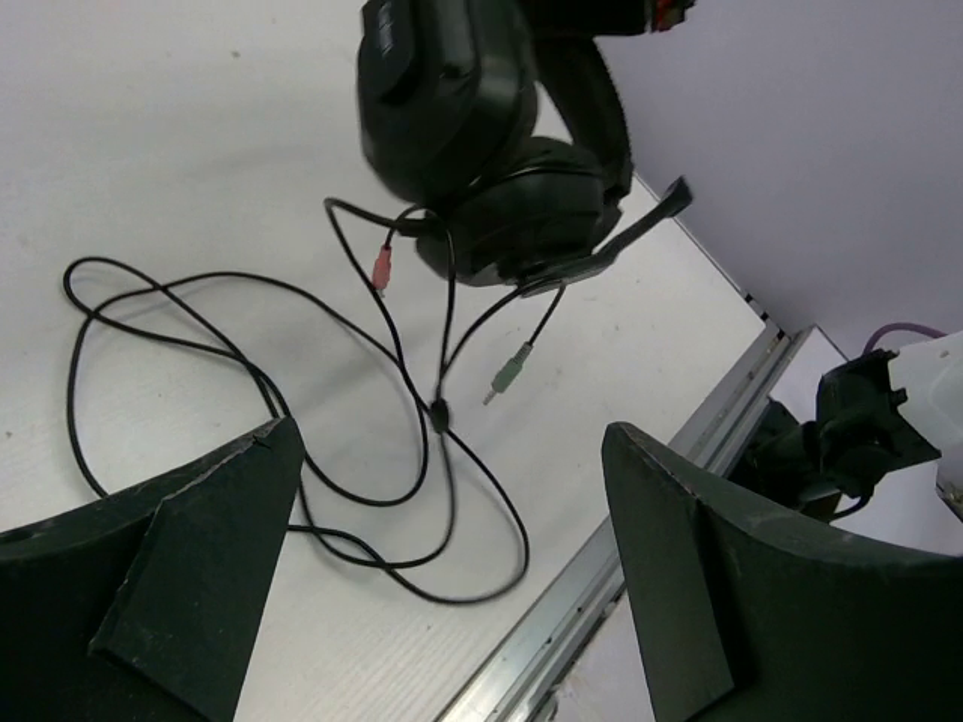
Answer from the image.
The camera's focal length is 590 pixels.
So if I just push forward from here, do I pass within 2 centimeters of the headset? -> no
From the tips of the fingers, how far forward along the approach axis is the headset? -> To be level with the headset, the gripper must still advance 12 centimeters.
